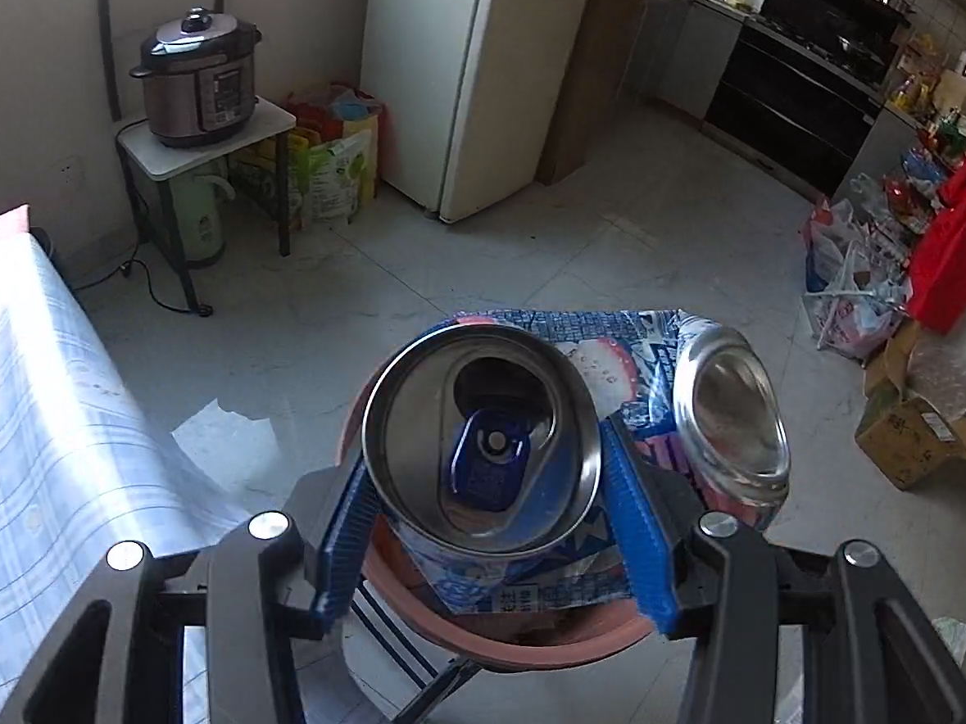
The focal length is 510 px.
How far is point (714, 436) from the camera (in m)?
0.120
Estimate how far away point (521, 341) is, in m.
0.109
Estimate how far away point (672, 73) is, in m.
2.652
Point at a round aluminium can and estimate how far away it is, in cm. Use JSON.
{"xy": [481, 440], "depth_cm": 10.2}
